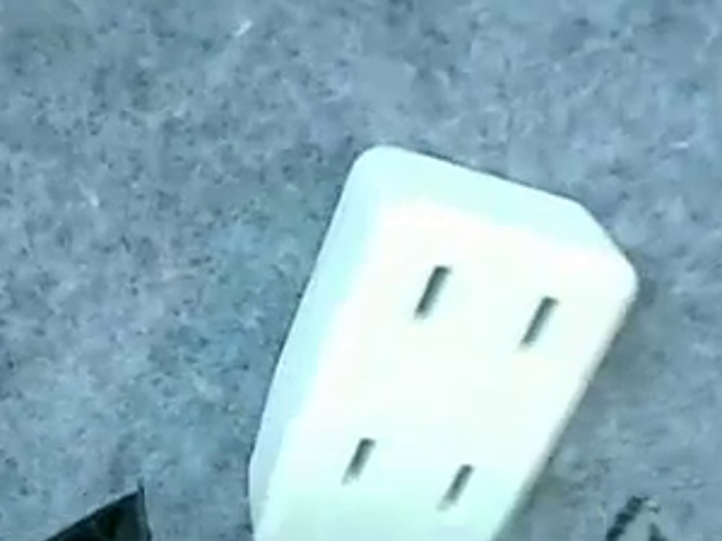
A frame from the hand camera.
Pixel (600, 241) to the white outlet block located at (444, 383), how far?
Around 2.2 cm.
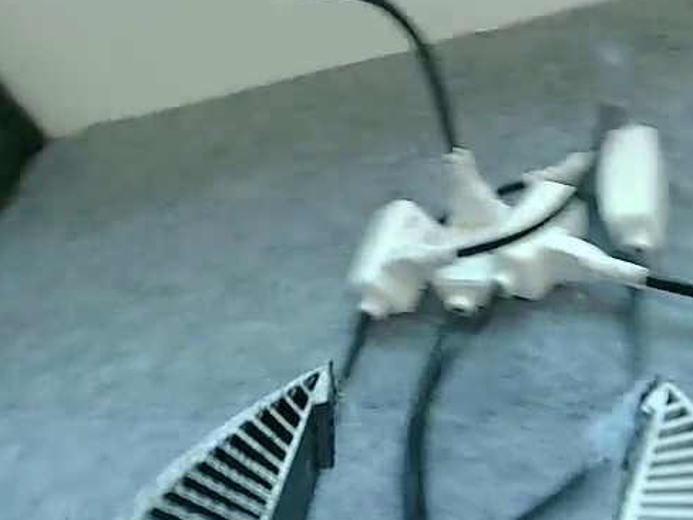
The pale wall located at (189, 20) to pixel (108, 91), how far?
Around 11.3 cm.
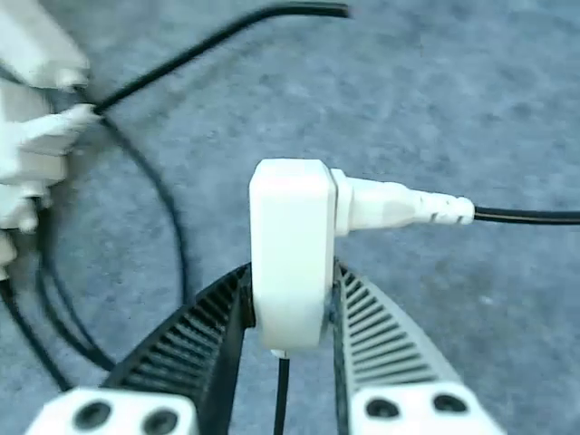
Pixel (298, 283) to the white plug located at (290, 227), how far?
Around 1.7 cm.
